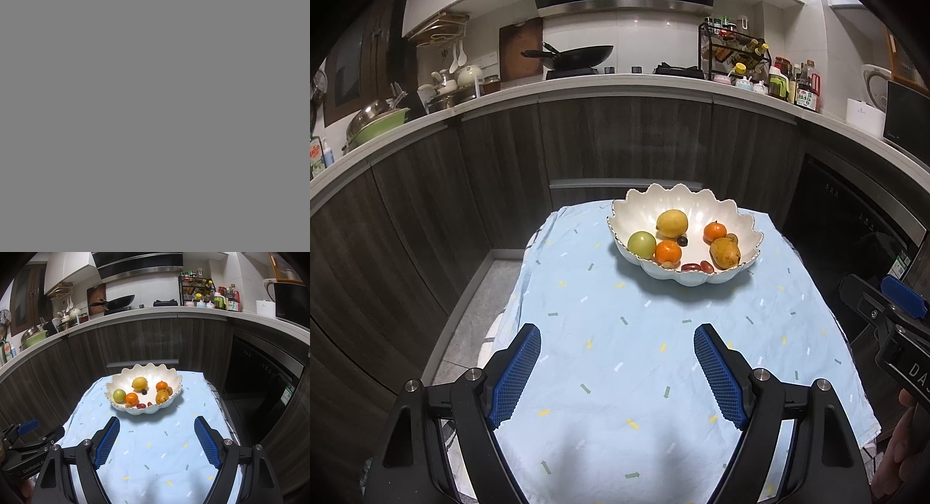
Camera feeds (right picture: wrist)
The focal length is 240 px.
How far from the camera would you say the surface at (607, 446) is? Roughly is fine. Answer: 20 cm.
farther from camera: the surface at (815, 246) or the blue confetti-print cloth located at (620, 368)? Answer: The surface at (815, 246).
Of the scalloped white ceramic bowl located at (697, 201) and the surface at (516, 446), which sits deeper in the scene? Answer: The scalloped white ceramic bowl located at (697, 201).
